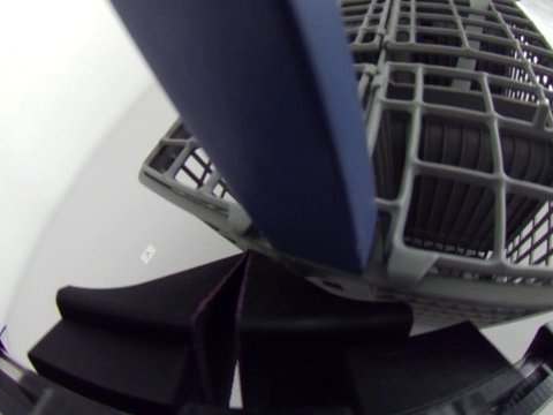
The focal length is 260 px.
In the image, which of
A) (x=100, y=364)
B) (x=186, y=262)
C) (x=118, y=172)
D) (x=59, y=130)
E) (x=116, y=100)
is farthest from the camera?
(x=116, y=100)

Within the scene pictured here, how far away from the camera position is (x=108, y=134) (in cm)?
48.3

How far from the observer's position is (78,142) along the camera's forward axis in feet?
1.42

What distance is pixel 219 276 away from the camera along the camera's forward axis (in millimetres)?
73

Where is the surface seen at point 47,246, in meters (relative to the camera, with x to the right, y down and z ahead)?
(-0.448, 0.088, 0.365)

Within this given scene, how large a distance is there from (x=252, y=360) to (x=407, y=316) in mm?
29

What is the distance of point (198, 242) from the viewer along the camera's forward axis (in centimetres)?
21.9

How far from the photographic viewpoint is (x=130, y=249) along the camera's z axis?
252mm

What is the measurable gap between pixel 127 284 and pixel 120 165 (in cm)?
22.8

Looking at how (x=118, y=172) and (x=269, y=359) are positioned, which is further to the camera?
(x=118, y=172)

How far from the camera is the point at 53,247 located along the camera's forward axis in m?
0.35

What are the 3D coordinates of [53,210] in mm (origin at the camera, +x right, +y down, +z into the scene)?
(-489, 18, 421)

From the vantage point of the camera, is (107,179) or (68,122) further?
(68,122)

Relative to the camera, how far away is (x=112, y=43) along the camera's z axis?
1.321 ft

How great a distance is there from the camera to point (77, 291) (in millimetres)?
39

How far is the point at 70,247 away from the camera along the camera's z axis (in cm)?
31.7

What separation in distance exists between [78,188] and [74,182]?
58 millimetres

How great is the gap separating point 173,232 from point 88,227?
200 mm

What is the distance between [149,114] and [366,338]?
1.662ft

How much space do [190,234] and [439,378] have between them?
22.4 cm

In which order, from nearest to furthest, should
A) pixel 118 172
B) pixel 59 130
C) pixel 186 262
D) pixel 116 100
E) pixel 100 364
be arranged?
pixel 100 364
pixel 186 262
pixel 118 172
pixel 59 130
pixel 116 100

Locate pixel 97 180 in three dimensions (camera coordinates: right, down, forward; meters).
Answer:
(-0.320, -0.043, 0.387)

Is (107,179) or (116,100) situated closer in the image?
(107,179)
